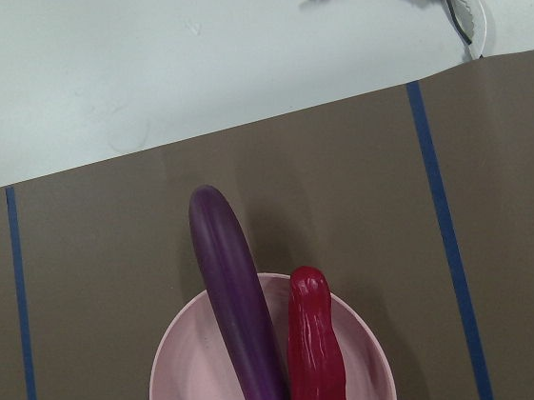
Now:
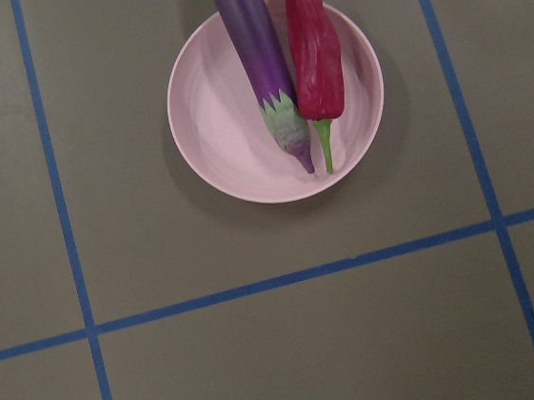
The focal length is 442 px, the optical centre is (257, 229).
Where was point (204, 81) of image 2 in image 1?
[196, 348]
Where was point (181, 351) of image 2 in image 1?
out of view
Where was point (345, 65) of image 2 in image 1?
[356, 359]
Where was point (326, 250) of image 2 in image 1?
out of view
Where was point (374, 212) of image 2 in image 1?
out of view
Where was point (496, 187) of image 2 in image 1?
out of view
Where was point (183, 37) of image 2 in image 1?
[179, 289]
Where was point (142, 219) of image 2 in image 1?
out of view
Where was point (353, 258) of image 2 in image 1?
out of view
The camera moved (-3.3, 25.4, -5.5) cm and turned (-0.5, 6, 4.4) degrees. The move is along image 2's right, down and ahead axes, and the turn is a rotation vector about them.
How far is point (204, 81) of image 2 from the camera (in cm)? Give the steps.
In image 1: (196, 348)
Lens distortion: small
Without the rotation = (196, 348) rotated by (0.5, -6, -4.4) degrees = (158, 352)
Disparity in y = 352 - 81 = 271 px
Pixels from centre = 352 - 229 = 123 px
Depth = (focal length * move down - pixels from centre * move ahead) / disparity = (442 * 25.4 - 123 * (-5.5)) / 271 = (11226.8 - (-676.5)) / 271 = 11903.3 / 271 = 43.9 cm
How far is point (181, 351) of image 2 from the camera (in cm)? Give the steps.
In image 1: out of view, so can't triangulate
Depth by eye ~ 43.2 cm
